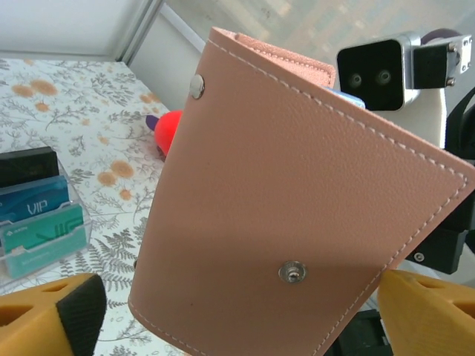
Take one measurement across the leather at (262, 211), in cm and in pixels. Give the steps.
True span ~ 7.8 cm
Edge pixels: (161, 175), (401, 260)
Span in the image = sqrt((401 - 161)**2 + (260 - 175)**2) = 255 px
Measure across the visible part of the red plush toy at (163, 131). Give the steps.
True span ~ 7.4 cm
Edge pixels: (159, 146), (171, 111)
Span in the image = sqrt((171 - 159)**2 + (146 - 111)**2) = 37 px
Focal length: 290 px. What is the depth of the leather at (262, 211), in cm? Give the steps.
Depth = focal length * true span / span in the image = 290 * 7.8 / 255 = 8.9 cm
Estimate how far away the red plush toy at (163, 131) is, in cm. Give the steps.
Depth = focal length * true span / span in the image = 290 * 7.4 / 37 = 58.0 cm
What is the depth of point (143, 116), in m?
0.652
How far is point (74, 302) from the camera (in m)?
0.079
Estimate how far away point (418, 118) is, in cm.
17.6
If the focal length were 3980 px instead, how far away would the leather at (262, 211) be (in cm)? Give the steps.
Depth = focal length * true span / span in the image = 3980 * 7.8 / 255 = 121.7 cm
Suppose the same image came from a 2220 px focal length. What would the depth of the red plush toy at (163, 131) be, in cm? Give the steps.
Depth = focal length * true span / span in the image = 2220 * 7.4 / 37 = 444.0 cm
